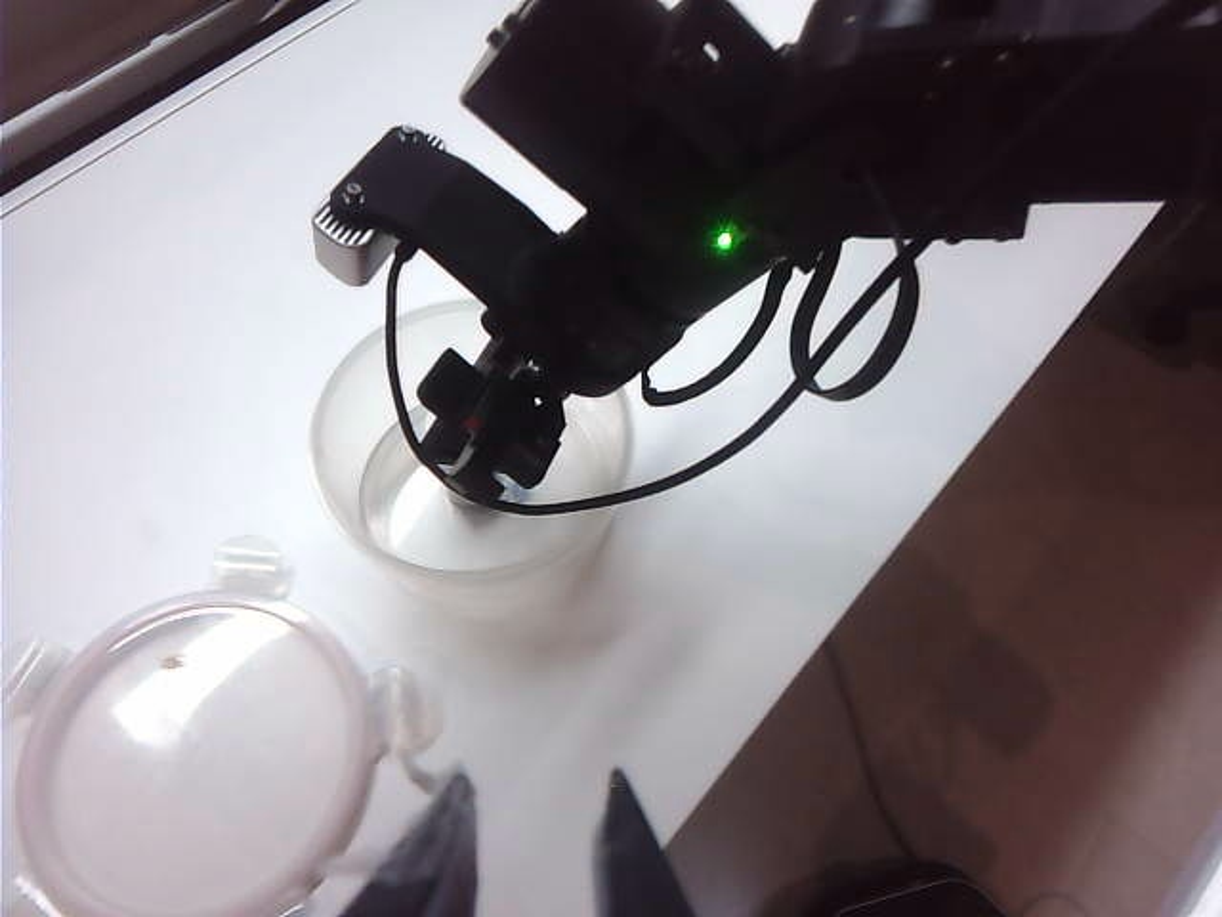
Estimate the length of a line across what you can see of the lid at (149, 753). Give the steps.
Actual size ≈ 16.5 cm
Edges: (20, 753), (380, 753)
Size in pixels = 380 - 20 = 360 px
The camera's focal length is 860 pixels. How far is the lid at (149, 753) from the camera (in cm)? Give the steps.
Depth = focal length * actual size / size in pixels = 860 * 16.5 / 360 = 39.4 cm
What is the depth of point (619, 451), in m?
0.498
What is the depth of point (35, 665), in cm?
42.9
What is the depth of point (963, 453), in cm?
51.9
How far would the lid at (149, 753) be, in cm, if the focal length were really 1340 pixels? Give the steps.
Depth = focal length * actual size / size in pixels = 1340 * 16.5 / 360 = 61.4 cm
